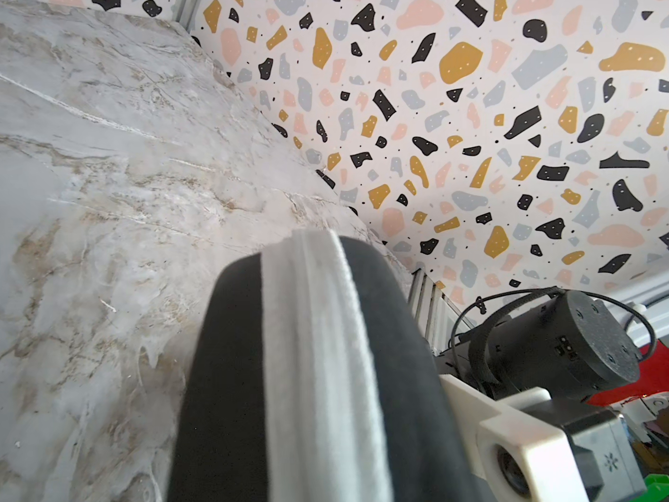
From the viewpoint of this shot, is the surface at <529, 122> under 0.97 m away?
Yes.

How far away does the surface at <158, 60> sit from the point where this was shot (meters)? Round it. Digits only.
0.52

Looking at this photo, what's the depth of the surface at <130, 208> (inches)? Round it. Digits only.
13

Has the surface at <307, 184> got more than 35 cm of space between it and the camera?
Yes.

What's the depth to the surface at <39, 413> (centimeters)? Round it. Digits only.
20

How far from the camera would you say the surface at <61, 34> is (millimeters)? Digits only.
405

